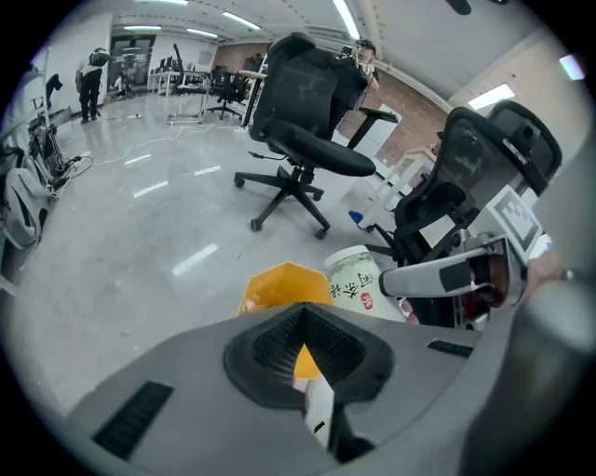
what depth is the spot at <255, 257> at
595 millimeters or so.
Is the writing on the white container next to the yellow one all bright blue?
No, the writing on the white container is dark, with a small red mark beside it.
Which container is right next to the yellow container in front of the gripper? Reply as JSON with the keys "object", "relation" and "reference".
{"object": "white container with Chinese characters", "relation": "next to", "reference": "yellow container"}
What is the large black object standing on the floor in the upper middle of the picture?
It is an office chair on a wheeled base.
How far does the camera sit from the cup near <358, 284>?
Its depth is about 117 millimeters.
